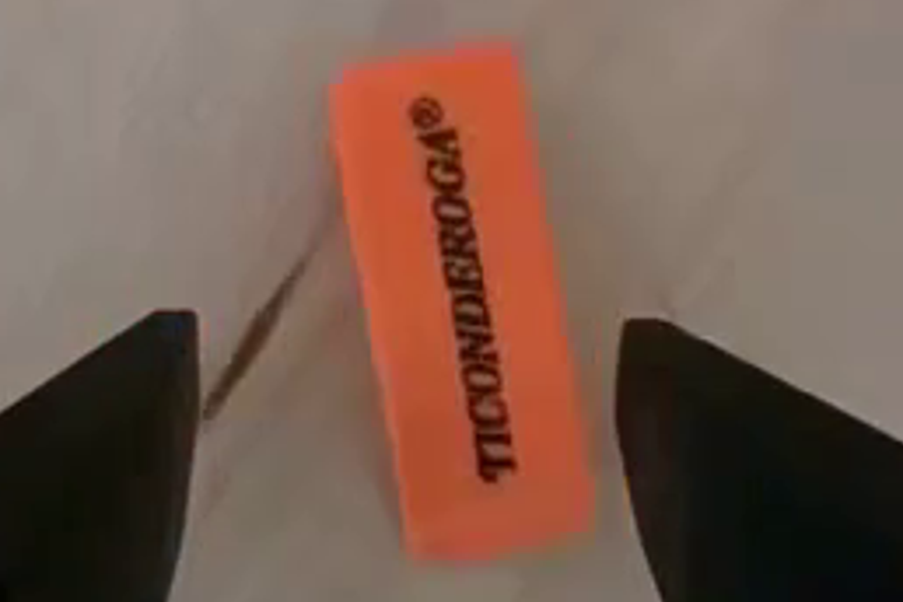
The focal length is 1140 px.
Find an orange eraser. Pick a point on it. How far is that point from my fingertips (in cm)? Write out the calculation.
Where the fingertips would meet: at (402, 364), depth ≈ 11.0 cm
Orange eraser: at (432, 113), depth ≈ 12.7 cm
Forward = object depth - fingertip depth = 12.7 - 11.0 = 1.7 cm
Right of the fingertips ≈ 0.5 cm
Down from the fingertips ≈ -2.5 cm
Total distance = √(forward² + right² + down²) = √(1.7² + 0.5² + (-2.5)²) = 3.1 cm
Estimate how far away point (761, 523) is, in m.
0.078
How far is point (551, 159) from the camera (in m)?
0.138
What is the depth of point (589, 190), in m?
0.138
